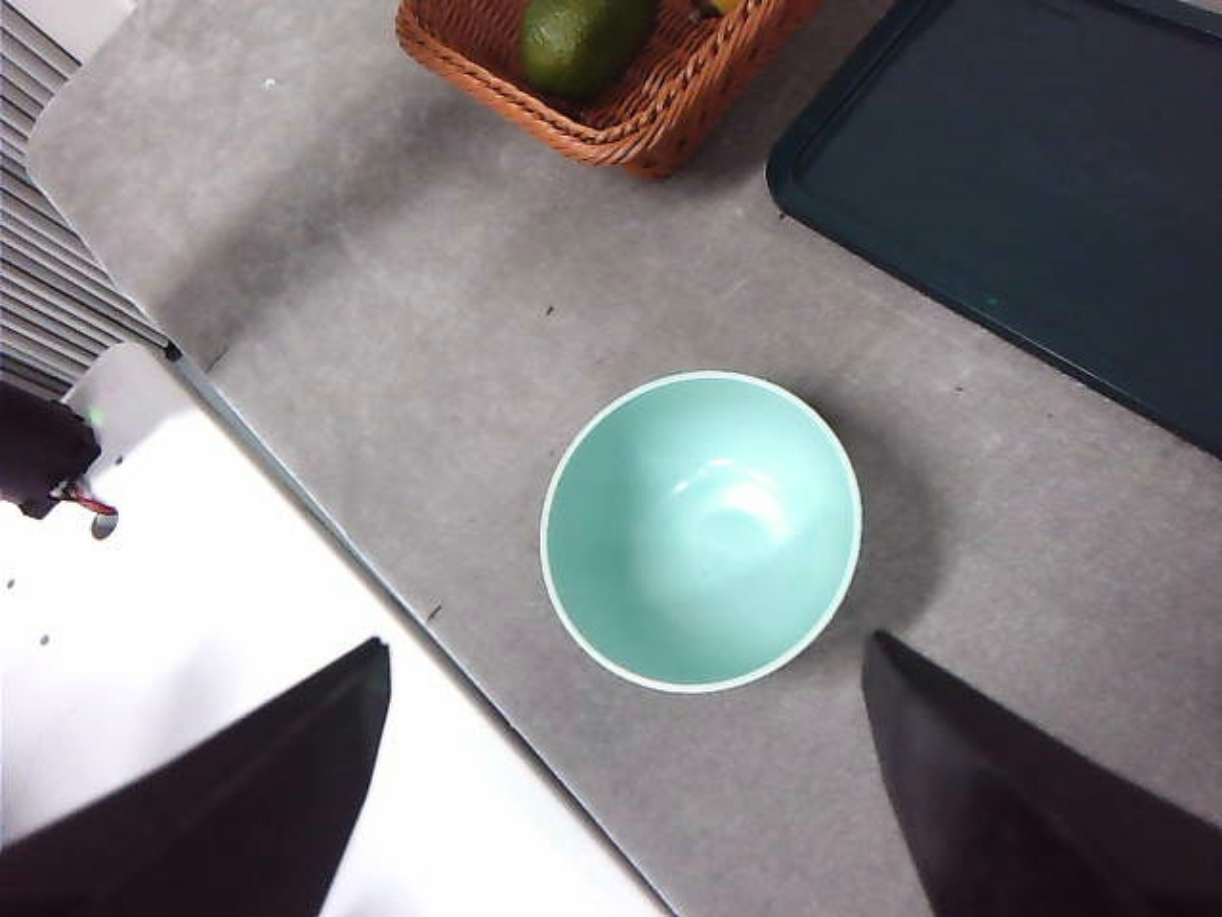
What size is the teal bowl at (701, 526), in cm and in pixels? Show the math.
Actual size ≈ 11.9 cm
Opposite edges: (541, 532), (860, 532)
Size in pixels = 860 − 541 = 319 px
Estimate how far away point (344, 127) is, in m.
0.539
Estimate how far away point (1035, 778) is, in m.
0.082
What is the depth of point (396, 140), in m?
0.519
